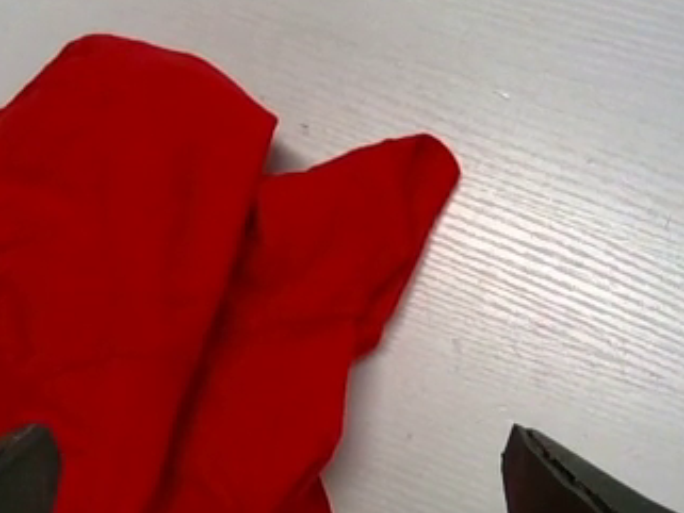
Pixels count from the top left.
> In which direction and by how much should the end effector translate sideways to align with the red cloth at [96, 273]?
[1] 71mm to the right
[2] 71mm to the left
[2]
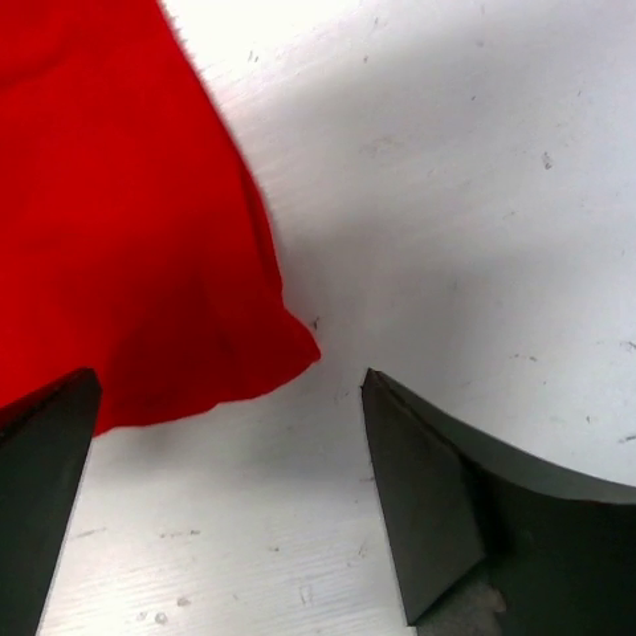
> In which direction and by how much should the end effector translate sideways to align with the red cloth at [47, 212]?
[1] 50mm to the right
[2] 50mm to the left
[2]
